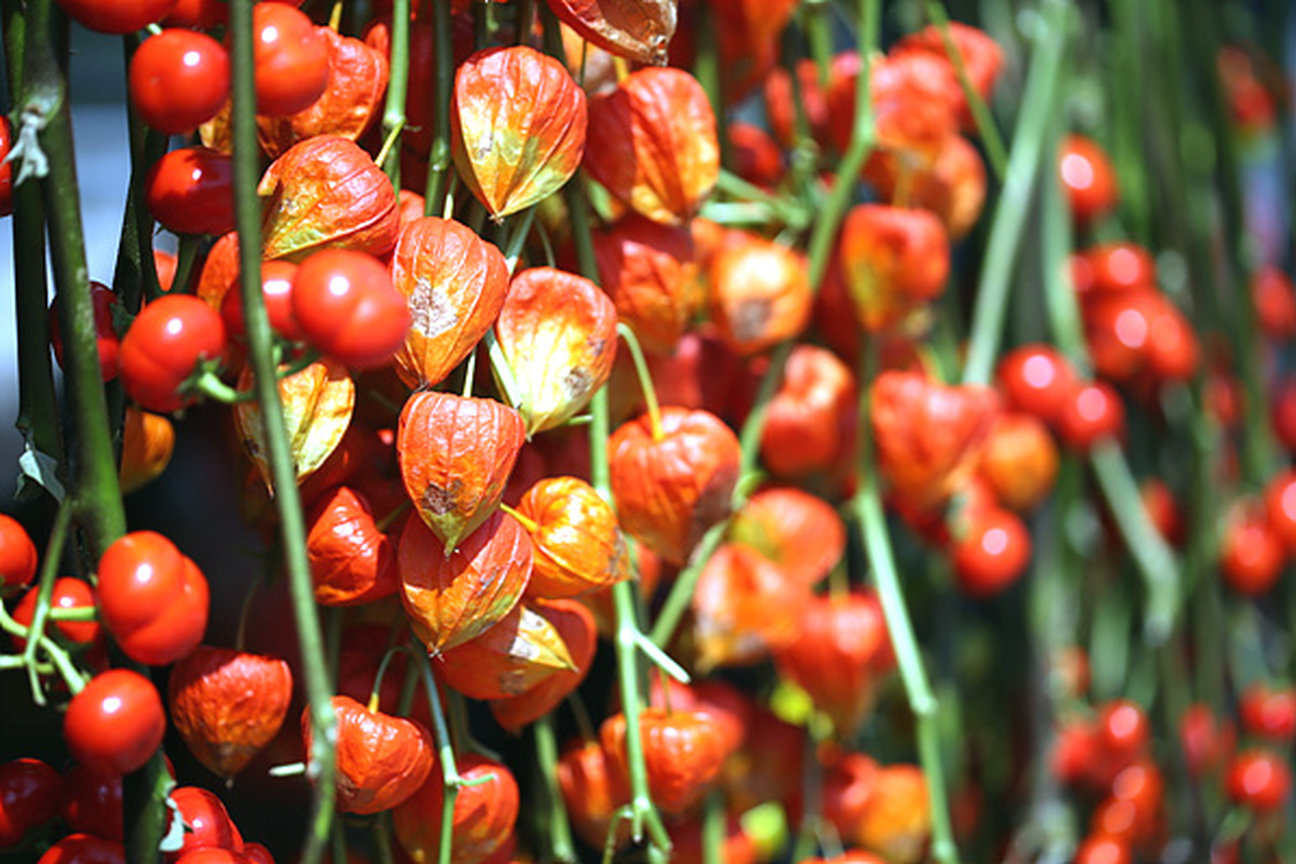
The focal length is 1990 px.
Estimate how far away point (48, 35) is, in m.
0.515
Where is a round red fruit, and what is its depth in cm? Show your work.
Position in the image: (350, 308)
Opposite edges: (308, 258), (391, 358)
Size in pixels = √((391 - 308)² + (358 - 258)²) = 130 px
Actual size ≈ 3.3 cm
Depth = focal length × actual size / size in pixels = 1990 × 3.3 / 130 = 50.5 cm
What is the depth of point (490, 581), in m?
0.570
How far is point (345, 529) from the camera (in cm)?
58.1
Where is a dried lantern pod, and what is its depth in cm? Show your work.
Position in the image: (516, 126)
Opposite edges: (514, 46), (516, 211)
Size in pixels = √((516 - 514)² + (211 - 46)²) = 165 px
Actual size ≈ 4.8 cm
Depth = focal length × actual size / size in pixels = 1990 × 4.8 / 165 = 57.9 cm
